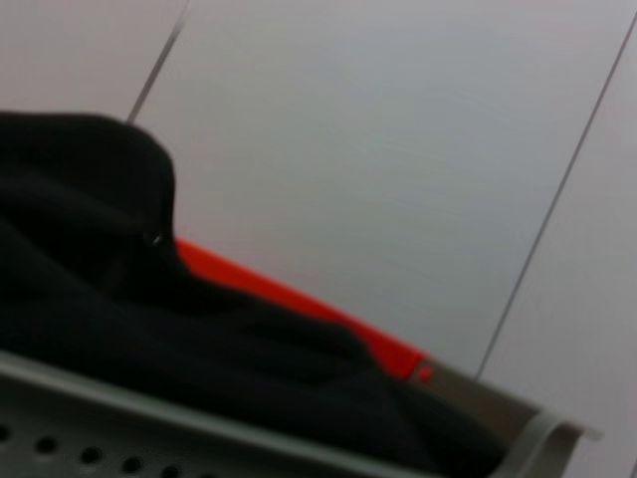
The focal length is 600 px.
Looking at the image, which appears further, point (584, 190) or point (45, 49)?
point (584, 190)

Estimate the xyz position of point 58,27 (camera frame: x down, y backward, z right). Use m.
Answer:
(-0.129, -0.367, -0.152)

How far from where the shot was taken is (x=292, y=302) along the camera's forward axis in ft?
1.436

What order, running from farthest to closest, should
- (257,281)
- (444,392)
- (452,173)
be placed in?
(452,173) → (257,281) → (444,392)

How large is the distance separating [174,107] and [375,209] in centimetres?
17.7

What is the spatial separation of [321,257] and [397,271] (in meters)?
0.077

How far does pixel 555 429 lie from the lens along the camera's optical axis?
25.3cm

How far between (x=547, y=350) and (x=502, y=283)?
0.363 feet

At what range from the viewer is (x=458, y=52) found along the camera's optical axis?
0.516 meters

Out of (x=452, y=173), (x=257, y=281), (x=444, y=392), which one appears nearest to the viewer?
(x=444, y=392)

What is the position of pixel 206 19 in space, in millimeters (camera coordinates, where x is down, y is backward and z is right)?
(-147, -404, -70)

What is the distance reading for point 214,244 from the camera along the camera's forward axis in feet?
1.381

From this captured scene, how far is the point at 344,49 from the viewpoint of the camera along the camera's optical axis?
17.99 inches

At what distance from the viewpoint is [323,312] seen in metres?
0.438

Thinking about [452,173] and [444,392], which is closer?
[444,392]

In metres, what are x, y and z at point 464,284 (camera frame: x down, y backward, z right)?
(0.038, -0.550, 0.138)

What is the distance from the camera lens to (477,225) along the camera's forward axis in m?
0.550

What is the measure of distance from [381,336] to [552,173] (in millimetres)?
299

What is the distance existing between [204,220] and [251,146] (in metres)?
0.062

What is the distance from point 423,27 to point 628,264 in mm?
393

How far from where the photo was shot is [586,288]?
0.656 meters

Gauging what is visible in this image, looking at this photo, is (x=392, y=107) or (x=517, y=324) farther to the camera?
(x=517, y=324)

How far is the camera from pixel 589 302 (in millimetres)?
663
